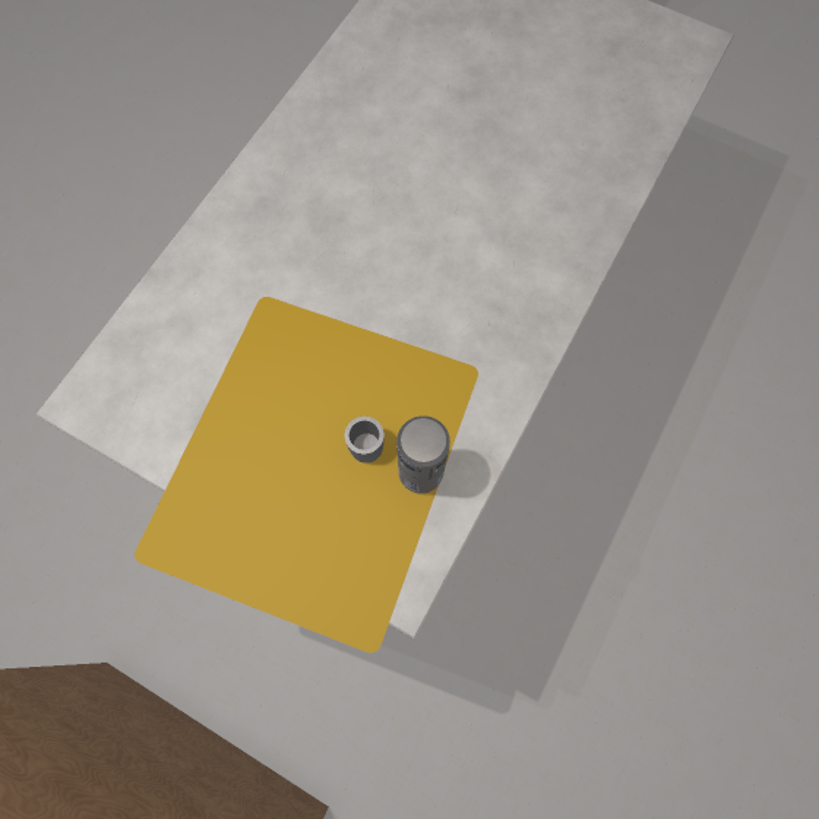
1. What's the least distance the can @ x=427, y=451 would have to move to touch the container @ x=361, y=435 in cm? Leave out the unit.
2.3
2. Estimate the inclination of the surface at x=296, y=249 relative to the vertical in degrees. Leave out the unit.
90
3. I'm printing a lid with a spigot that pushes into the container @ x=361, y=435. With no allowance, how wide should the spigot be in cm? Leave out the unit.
3.4
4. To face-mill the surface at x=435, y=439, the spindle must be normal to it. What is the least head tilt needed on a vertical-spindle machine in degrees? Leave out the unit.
0
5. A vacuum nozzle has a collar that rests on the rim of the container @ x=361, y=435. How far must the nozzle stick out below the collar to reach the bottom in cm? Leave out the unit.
4.4
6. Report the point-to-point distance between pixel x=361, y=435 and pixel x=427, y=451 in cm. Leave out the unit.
15.7
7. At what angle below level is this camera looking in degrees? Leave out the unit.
71
